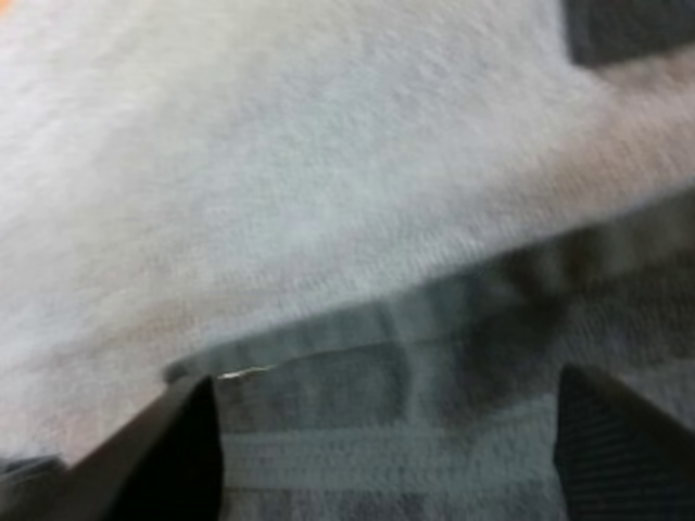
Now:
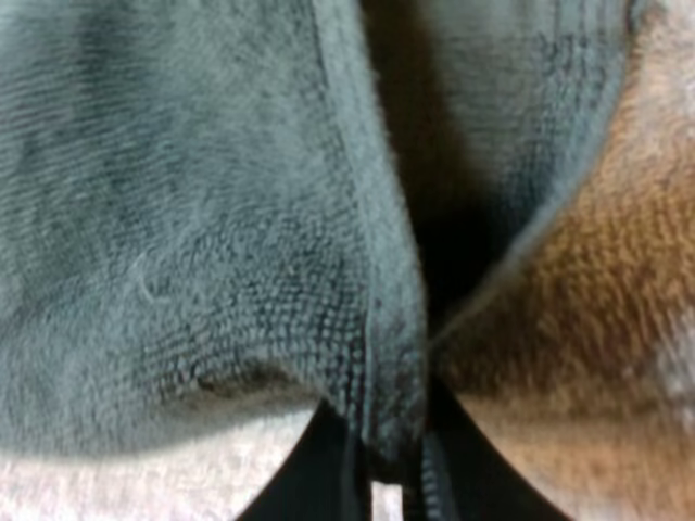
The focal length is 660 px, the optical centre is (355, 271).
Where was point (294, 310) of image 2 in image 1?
out of view
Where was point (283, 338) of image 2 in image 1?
out of view
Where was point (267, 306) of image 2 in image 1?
out of view
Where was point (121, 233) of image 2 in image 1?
out of view
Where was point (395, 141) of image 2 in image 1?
out of view
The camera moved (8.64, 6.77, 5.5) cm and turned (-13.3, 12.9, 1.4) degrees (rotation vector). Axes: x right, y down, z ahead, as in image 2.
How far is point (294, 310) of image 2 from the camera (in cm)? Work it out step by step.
Match in image 1: out of view, so can't triangulate
Estimated depth ≈ 12.2 cm
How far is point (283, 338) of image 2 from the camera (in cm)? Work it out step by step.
Match in image 1: out of view, so can't triangulate
Estimated depth ≈ 12.2 cm
